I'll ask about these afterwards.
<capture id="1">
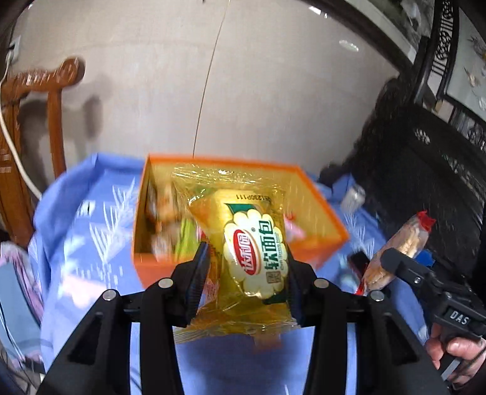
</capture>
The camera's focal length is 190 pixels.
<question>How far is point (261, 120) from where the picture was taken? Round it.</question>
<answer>48 cm</answer>
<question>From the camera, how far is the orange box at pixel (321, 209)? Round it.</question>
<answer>37 cm</answer>
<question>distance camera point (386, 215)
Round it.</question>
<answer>48 cm</answer>
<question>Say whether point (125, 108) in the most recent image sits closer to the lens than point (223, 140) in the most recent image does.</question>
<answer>Yes</answer>
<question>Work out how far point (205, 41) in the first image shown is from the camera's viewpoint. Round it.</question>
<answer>32 cm</answer>
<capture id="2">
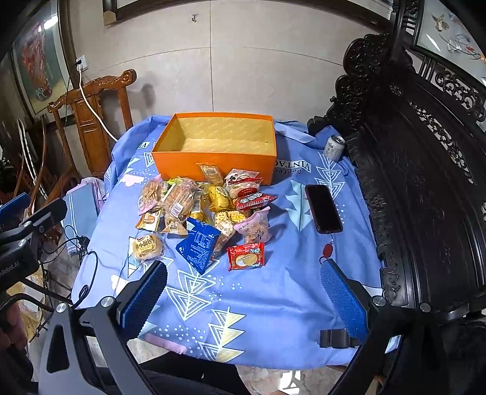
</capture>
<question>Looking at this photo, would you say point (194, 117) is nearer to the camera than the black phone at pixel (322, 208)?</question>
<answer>No</answer>
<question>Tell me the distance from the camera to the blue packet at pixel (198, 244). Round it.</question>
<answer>39 cm</answer>
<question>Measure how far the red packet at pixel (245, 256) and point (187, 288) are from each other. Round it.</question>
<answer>15 cm</answer>
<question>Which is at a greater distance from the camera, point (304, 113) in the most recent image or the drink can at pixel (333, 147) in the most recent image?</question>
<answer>Point (304, 113) in the most recent image</answer>
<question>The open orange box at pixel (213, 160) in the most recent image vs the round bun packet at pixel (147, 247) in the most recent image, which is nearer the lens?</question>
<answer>The round bun packet</answer>
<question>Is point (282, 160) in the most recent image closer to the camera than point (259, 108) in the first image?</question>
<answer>No</answer>
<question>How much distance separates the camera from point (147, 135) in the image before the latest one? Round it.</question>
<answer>44 cm</answer>
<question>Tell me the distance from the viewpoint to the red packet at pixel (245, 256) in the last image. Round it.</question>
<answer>39 cm</answer>
